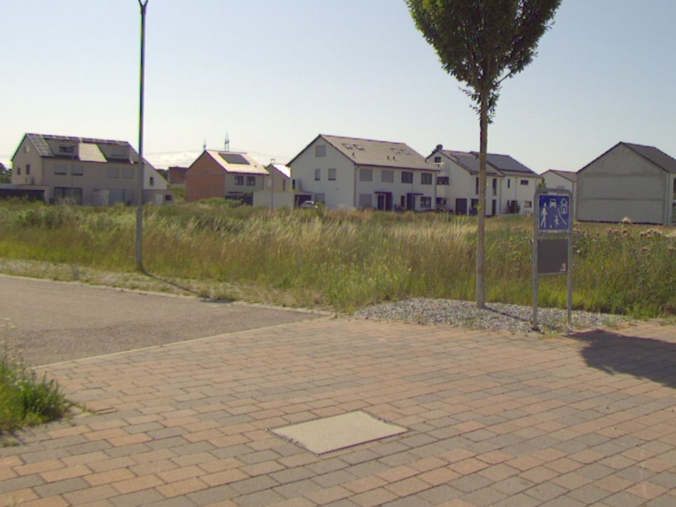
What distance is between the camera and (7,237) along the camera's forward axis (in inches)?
756

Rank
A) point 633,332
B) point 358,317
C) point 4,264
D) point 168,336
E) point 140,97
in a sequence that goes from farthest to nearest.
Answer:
1. point 4,264
2. point 140,97
3. point 358,317
4. point 633,332
5. point 168,336

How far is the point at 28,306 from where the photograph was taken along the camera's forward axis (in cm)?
954

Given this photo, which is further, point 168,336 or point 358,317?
point 358,317

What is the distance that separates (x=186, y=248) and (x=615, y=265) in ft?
27.7

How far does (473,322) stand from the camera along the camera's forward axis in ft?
28.9

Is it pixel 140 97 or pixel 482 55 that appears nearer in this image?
pixel 482 55

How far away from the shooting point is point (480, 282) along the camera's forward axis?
456 inches

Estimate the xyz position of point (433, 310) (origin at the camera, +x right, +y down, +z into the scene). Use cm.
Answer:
(124, 71, 967)

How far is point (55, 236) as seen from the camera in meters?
17.8

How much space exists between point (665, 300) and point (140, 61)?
10457 mm

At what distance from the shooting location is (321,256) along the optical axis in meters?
14.1

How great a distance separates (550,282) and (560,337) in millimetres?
3183

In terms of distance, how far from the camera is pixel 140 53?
48.2 ft

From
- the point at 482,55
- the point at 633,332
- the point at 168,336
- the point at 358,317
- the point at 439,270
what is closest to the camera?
the point at 168,336

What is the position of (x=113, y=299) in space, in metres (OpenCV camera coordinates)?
(-3.08, 0.60, 10.56)

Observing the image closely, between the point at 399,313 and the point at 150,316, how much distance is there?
303cm

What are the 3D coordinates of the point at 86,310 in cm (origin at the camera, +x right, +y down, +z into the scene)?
(-306, 66, 935)

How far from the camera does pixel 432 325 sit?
28.4 ft

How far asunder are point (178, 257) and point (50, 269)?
2.34 m

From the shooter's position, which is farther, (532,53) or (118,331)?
(532,53)

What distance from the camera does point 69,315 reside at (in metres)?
8.89

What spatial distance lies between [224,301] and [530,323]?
442 cm
